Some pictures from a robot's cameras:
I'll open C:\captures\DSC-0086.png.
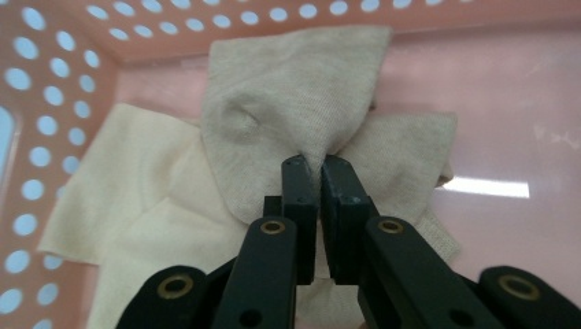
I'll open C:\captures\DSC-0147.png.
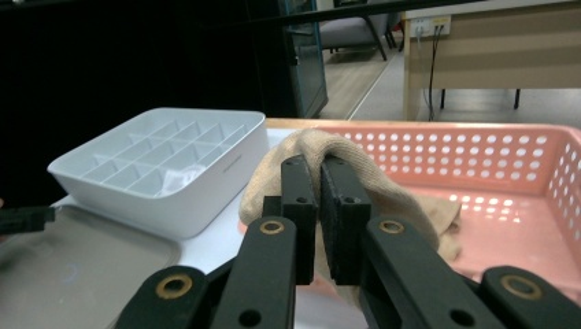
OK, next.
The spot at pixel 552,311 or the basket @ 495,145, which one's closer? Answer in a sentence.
Between the spot at pixel 552,311 and the basket @ 495,145, the nearer to the camera turns out to be the spot at pixel 552,311.
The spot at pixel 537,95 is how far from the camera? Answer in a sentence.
The distance between the camera and the spot at pixel 537,95 comes out to 1950 millimetres.
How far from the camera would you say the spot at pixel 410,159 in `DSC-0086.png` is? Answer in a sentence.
The range from the camera to the spot at pixel 410,159 in `DSC-0086.png` is 118 millimetres.
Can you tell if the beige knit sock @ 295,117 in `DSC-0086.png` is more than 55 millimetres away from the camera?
Yes
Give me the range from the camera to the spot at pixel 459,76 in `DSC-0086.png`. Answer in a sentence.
The spot at pixel 459,76 in `DSC-0086.png` lies at roughly 148 millimetres from the camera.
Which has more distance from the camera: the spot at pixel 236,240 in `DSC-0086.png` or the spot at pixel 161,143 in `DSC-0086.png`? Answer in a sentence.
Ranking the spot at pixel 161,143 in `DSC-0086.png` and the spot at pixel 236,240 in `DSC-0086.png` by depth, the farther comes out as the spot at pixel 161,143 in `DSC-0086.png`.
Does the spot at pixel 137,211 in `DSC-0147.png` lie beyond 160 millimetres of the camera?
Yes
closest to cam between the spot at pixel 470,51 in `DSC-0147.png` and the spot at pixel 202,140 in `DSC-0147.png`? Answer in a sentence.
Between the spot at pixel 470,51 in `DSC-0147.png` and the spot at pixel 202,140 in `DSC-0147.png`, the one that comes first in depth is the spot at pixel 202,140 in `DSC-0147.png`.
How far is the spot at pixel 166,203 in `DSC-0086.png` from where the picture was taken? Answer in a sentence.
Relative to the camera, the spot at pixel 166,203 in `DSC-0086.png` sits at a depth of 135 millimetres.
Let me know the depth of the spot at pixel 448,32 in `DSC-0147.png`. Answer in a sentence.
Measured from the camera, the spot at pixel 448,32 in `DSC-0147.png` is 1342 millimetres away.
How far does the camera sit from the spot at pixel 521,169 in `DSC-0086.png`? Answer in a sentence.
Measured from the camera, the spot at pixel 521,169 in `DSC-0086.png` is 133 millimetres away.
